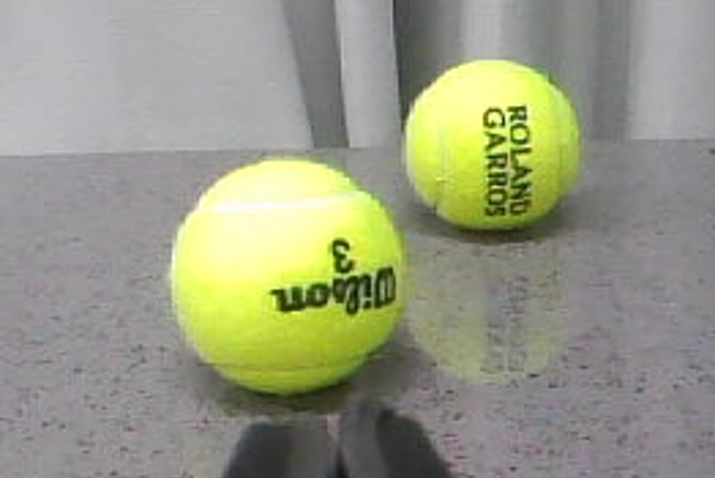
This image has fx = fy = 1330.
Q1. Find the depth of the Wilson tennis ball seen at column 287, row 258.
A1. 14.3 inches

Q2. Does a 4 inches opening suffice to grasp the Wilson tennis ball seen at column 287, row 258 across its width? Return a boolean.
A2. true

